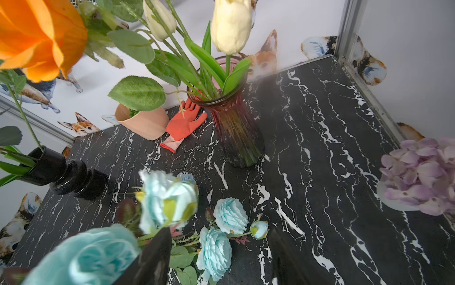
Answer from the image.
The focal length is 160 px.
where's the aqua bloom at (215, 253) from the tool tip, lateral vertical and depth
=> Left: 1.0 cm / down: 18.1 cm / forward: 9.8 cm.
